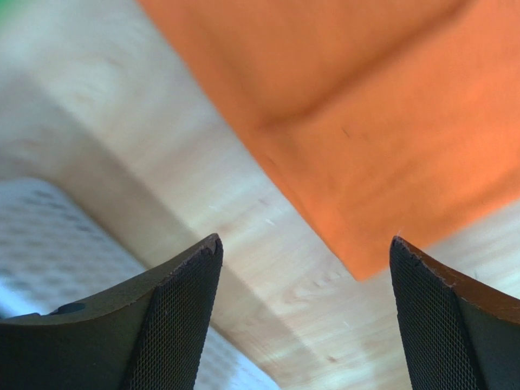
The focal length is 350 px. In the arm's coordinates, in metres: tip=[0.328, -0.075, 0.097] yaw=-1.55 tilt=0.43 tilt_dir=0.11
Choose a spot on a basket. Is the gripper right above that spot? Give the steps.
Basket: pixel (28, 236)
Where the gripper would land: (311, 164)
Gap right in the image ≈ -0.155 m
Gap up in the image ≈ -0.023 m
Image right, in the arm's axes = (cos(yaw), sin(yaw)) = (cos(-1.55), sin(-1.55)) = (0.021, -1.000)
Image up, in the arm's axes = (-sin(yaw), cos(yaw)) = (1.000, 0.021)
Move = gap right · image right + gap up · image up = -0.155 · (0.021, -1.000) + (-0.023) · (1.000, 0.021) = (-0.026, 0.155) m
Target = tip + move = (0.328, -0.075) + (-0.026, 0.155) = (0.302, 0.080) m
Length of the move = √((-0.026)² + 0.155²) = 0.157 m
Lined up (within 0.02 m)? 0.157 ≥ 0.02, so no
